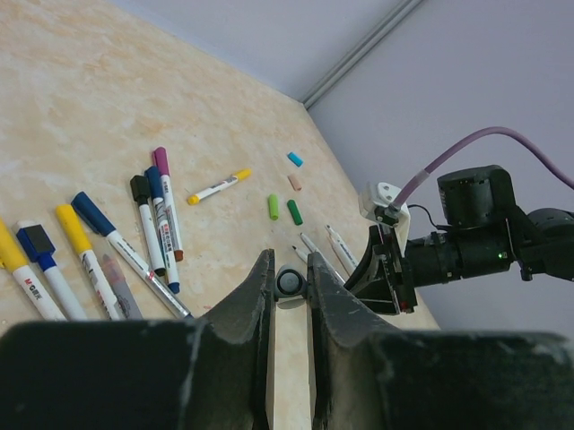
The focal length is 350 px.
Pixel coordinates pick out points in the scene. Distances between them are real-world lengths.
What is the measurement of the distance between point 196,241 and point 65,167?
0.135 meters

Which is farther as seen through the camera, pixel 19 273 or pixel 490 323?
pixel 490 323

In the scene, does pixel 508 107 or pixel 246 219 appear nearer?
pixel 246 219

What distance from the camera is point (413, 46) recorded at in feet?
2.711

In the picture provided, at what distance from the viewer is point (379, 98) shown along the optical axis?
0.872 metres

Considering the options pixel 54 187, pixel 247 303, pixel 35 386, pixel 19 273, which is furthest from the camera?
pixel 54 187

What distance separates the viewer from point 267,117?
0.705 meters

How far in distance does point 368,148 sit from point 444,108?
0.195 meters

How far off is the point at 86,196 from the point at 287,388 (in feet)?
0.826

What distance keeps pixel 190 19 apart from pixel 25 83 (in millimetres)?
386

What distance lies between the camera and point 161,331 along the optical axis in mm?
34

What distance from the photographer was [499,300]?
0.723 metres

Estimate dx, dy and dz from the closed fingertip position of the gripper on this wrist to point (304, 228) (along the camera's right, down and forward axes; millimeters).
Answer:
(19, 2, 400)

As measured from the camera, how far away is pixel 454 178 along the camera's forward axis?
0.374 meters

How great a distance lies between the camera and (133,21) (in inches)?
20.94

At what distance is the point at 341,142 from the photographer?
3.041ft

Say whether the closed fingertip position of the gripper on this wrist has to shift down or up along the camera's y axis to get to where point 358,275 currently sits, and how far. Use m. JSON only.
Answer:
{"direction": "down", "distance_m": 0.057}

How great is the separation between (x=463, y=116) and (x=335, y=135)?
31.1 cm

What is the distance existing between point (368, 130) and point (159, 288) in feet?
2.379

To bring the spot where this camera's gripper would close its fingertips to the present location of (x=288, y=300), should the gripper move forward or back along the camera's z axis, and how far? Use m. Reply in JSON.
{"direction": "back", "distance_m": 0.019}

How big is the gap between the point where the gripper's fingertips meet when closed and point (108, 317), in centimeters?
17.8

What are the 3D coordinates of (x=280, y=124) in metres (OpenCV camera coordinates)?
(-0.024, -0.191, 0.733)

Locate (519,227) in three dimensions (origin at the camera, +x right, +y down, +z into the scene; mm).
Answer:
(237, 13, 360)

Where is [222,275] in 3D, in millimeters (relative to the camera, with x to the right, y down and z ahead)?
(-71, 62, 363)

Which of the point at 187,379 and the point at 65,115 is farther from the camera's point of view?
the point at 65,115

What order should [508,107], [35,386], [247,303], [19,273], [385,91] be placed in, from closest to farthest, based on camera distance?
[35,386], [247,303], [19,273], [508,107], [385,91]

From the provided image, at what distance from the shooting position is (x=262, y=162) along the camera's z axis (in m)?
0.574
